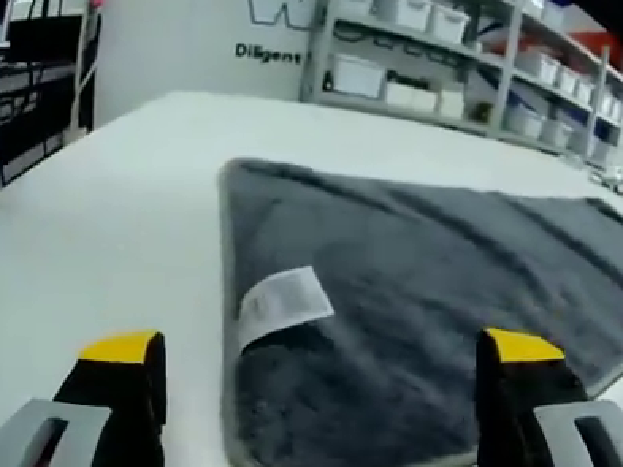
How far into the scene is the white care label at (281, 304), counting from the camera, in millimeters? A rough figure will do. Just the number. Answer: 141
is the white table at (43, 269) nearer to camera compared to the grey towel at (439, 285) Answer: Yep.
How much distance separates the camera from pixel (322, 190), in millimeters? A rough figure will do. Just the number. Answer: 336
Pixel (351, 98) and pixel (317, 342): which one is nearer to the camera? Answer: pixel (317, 342)
